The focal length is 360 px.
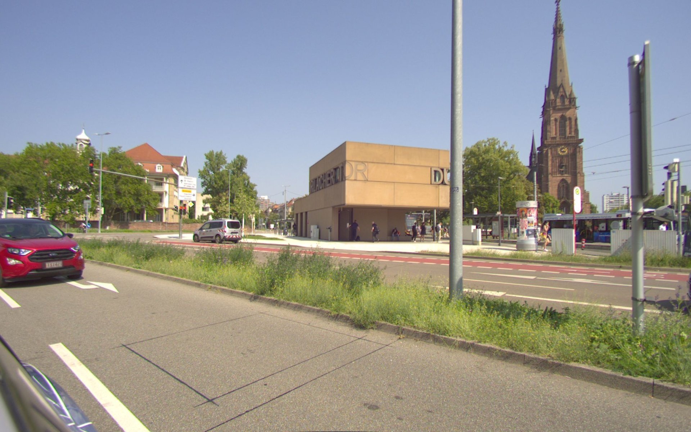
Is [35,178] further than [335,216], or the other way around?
[35,178]

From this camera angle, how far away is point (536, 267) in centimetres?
1275

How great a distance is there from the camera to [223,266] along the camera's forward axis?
9378 mm

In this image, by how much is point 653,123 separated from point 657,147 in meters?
0.32

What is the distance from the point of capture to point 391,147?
2826cm

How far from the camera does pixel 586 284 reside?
29.5 feet

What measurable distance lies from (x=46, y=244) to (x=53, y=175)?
85.0 metres

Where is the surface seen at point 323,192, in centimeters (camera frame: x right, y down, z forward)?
(-154, -200, 3314)

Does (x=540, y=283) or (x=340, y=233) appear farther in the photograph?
(x=340, y=233)

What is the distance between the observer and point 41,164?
76083mm

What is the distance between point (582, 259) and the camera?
13.6 metres

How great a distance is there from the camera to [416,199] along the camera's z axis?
94.2 feet

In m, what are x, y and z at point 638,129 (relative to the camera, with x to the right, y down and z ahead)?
(3.48, -0.97, 4.19)

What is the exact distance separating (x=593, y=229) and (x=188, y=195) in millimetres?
39695

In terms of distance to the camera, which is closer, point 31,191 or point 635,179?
point 635,179

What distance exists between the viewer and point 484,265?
44.3ft

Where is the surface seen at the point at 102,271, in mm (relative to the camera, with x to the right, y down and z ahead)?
(-7370, 1715, 11150)

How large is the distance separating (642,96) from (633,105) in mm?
150

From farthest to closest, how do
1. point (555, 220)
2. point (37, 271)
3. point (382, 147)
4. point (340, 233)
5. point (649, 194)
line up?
point (555, 220) > point (340, 233) > point (382, 147) > point (37, 271) > point (649, 194)

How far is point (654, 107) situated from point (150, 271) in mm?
10936

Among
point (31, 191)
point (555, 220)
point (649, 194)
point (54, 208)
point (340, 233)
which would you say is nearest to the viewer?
point (649, 194)

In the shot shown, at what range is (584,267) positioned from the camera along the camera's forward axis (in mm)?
12864

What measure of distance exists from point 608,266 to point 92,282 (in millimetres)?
16207
